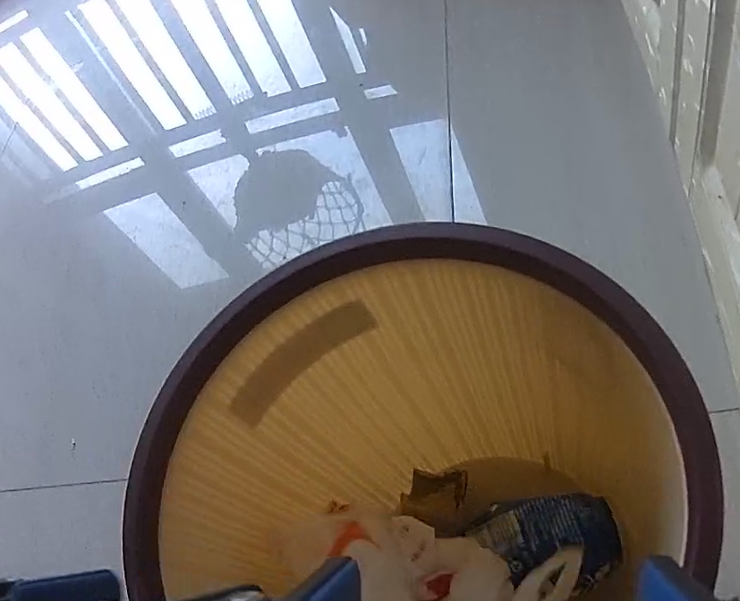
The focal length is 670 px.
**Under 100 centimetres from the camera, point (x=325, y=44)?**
Yes.

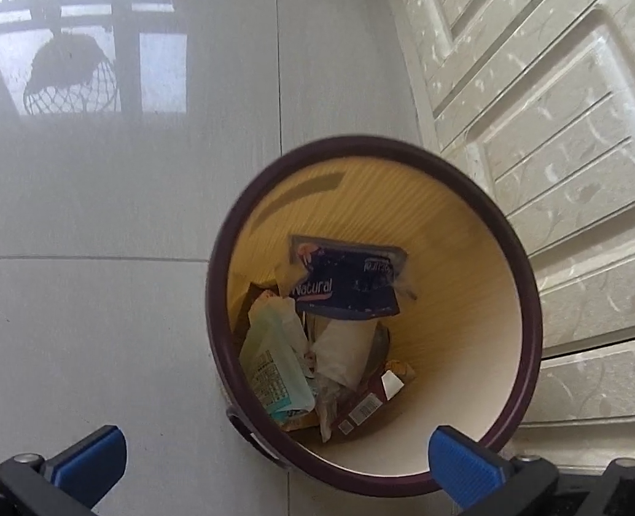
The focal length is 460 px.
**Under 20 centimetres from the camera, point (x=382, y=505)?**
No.

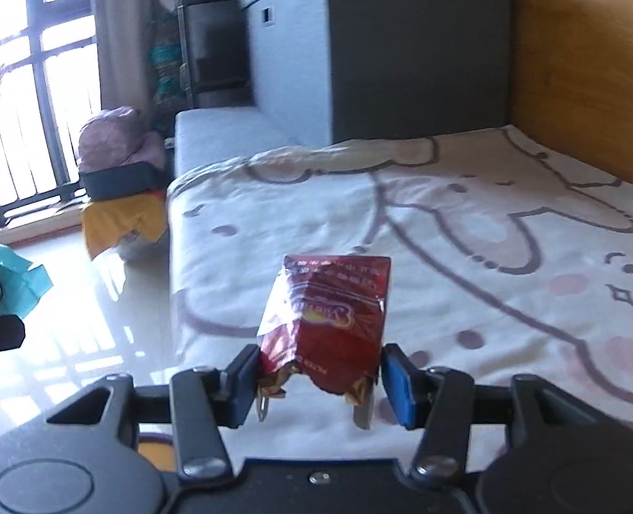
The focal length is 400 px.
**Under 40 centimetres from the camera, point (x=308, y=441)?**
Yes.

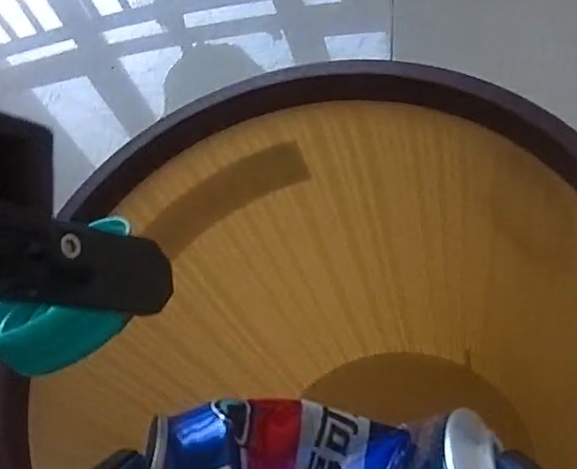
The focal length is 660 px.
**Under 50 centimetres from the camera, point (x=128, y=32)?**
No.

